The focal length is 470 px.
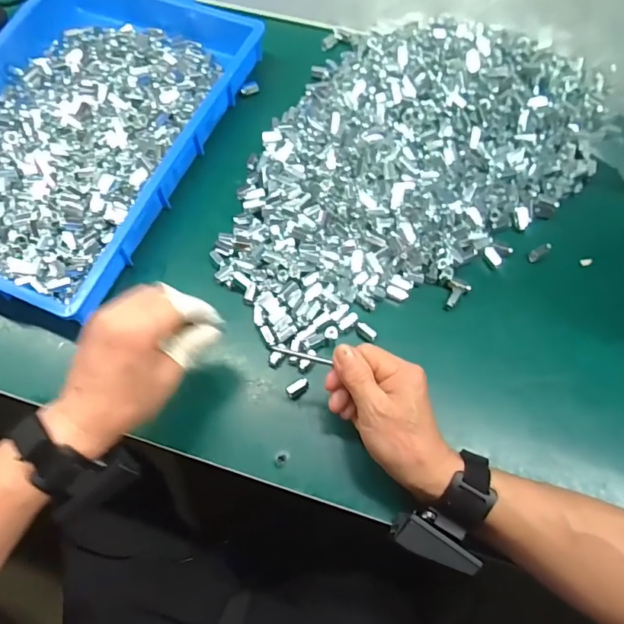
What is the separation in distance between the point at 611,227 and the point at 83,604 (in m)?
0.70

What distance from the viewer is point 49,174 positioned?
0.51 meters

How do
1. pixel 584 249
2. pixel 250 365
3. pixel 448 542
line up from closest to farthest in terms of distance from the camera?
pixel 448 542, pixel 250 365, pixel 584 249

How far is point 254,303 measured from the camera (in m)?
0.47

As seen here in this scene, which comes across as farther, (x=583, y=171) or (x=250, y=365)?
(x=583, y=171)

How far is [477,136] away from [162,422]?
0.44 meters

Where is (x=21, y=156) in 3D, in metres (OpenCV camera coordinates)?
(-0.314, -0.161, 0.527)

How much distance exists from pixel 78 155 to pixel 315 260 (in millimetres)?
282

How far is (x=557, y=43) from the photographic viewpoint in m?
0.60

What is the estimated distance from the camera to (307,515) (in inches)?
21.71

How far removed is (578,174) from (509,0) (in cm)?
22.0

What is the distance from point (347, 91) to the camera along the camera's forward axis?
0.56 meters

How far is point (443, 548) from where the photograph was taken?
1.136 ft

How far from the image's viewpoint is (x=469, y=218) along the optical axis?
512 millimetres

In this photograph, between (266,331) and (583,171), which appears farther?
(583,171)

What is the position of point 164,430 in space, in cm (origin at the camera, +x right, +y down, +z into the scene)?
(-14.0, 11.5, 42.4)

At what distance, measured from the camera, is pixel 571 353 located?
0.46m

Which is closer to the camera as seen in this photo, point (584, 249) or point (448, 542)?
point (448, 542)

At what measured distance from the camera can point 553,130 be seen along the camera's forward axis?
21.59 inches

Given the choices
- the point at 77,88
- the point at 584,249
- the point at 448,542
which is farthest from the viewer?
the point at 77,88

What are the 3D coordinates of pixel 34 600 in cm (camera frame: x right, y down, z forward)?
(-46.6, 48.3, 69.6)

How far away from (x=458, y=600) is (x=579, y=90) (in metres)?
0.94

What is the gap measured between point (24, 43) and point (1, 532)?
59.3 centimetres
